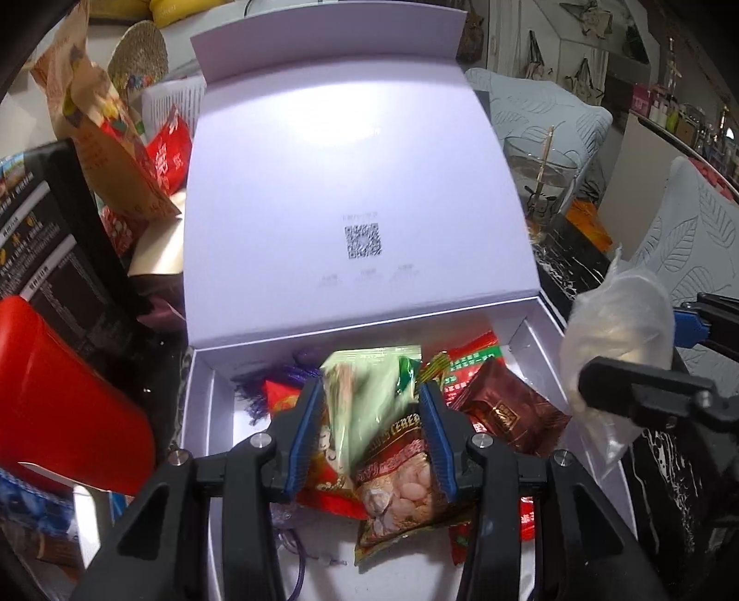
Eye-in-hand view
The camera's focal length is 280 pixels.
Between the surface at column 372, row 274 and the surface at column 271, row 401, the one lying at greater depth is the surface at column 372, row 274.
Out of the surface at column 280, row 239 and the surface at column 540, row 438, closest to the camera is the surface at column 540, row 438.
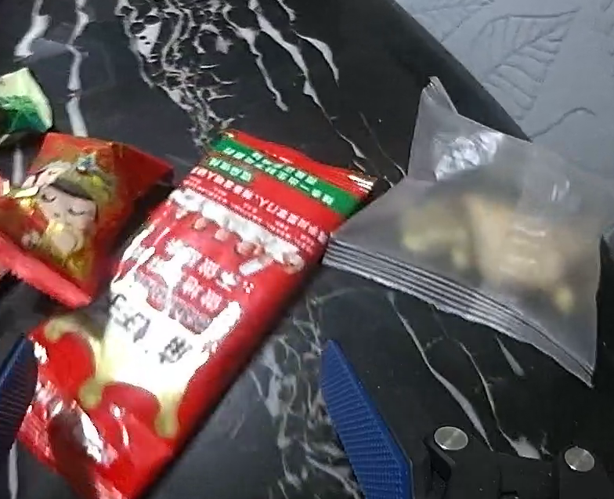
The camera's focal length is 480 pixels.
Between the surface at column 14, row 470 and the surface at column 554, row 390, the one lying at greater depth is the surface at column 554, row 390.
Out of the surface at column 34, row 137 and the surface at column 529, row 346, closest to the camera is the surface at column 529, row 346.
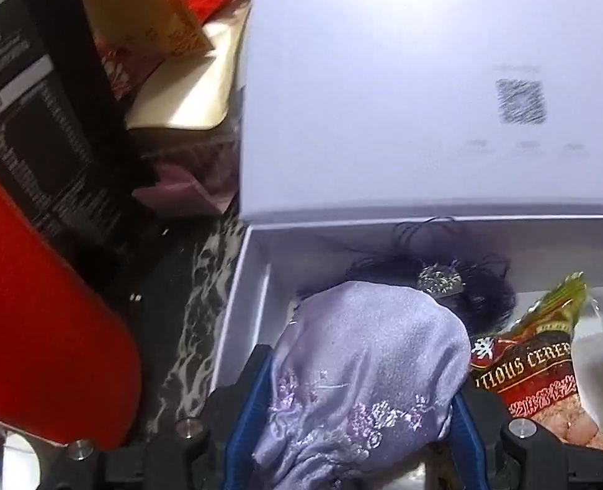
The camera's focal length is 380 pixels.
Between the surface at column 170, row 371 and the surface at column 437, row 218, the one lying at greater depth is the surface at column 170, row 371.
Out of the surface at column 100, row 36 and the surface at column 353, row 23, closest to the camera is the surface at column 353, row 23.
